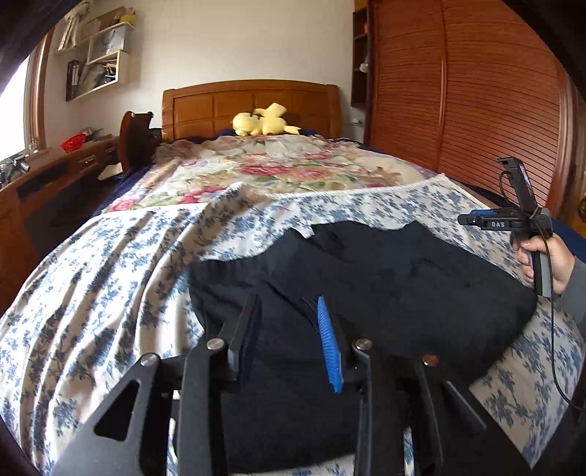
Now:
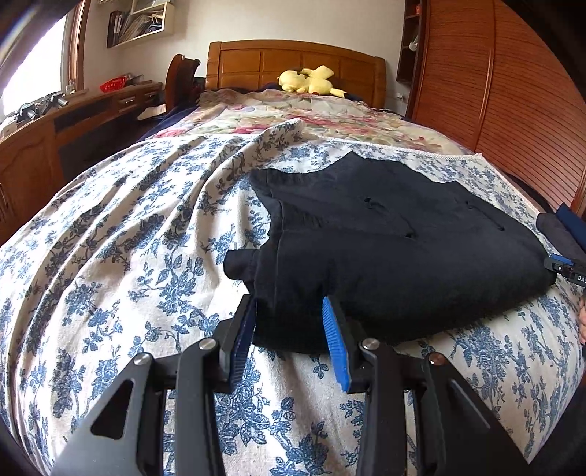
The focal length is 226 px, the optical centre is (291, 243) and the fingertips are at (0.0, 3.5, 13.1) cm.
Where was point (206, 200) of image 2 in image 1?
[147, 311]
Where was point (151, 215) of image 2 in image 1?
[102, 330]
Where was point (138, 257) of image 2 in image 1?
[100, 375]
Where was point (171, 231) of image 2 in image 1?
[120, 352]
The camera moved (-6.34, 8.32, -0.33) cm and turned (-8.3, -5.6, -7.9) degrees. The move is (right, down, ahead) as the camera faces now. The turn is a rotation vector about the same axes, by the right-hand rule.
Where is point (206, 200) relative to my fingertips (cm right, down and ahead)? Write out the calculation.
Same point in image 1: (147, 311)
Lens distortion: too large to triangulate
Depth ≈ 27.4 cm
Right of the camera ≈ -11.1 cm
Down from the camera ≈ -5.6 cm
Offset = (right, down, depth) - fingertips = (-11.1, -5.6, 27.4) - (0.0, 3.5, 13.1) = (-11.1, -9.1, 14.3) cm
Between the fingers? no
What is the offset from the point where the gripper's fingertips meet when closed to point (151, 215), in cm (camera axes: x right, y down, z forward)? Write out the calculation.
Same point in image 1: (102, 330)
Lens distortion: too large to triangulate
Depth ≈ 24.0 cm
Right of the camera ≈ -17.4 cm
Down from the camera ≈ -3.5 cm
Offset = (right, down, depth) - fingertips = (-17.4, -3.5, 24.0) - (0.0, 3.5, 13.1) = (-17.4, -7.0, 10.9) cm
Between the fingers? no
